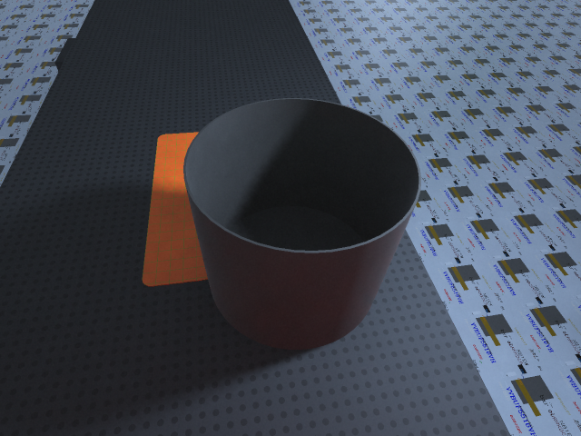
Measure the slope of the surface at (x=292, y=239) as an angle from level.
0 degrees
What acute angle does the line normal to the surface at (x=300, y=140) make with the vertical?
90 degrees
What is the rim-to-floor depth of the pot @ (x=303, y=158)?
7.4in
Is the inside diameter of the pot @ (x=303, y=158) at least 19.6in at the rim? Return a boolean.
False
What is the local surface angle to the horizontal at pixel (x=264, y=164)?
90 degrees
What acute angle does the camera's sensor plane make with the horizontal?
42 degrees
